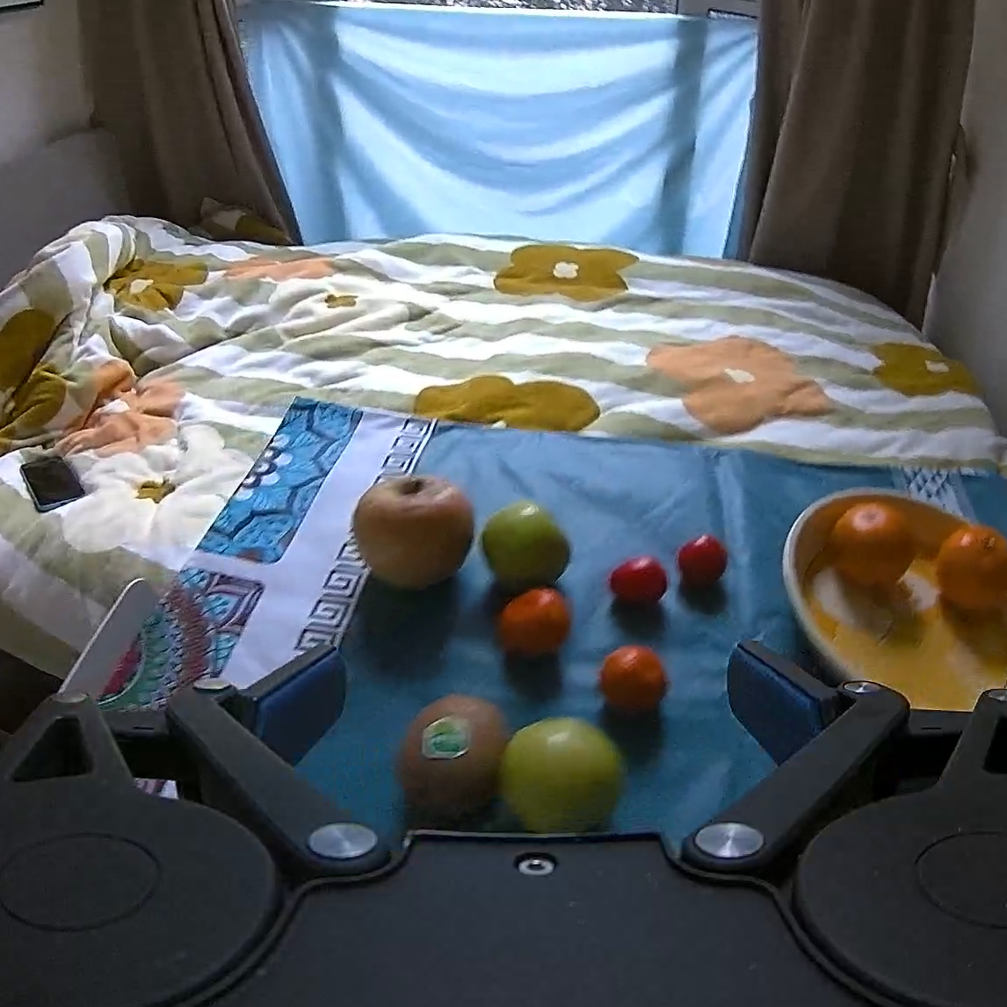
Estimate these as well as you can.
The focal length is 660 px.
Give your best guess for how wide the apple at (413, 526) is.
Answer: 2.8 in or so.
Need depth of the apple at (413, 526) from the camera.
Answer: That's 14.4 in.
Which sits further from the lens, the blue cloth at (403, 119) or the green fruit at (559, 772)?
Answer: The more distant is the blue cloth.
